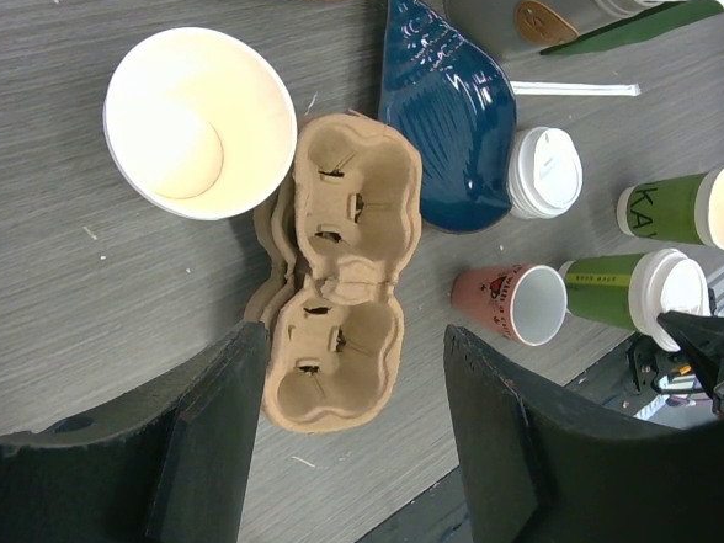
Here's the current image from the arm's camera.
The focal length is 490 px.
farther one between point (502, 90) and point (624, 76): point (624, 76)
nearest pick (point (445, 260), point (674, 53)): point (445, 260)
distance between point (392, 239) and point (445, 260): 13 cm
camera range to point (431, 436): 47 cm
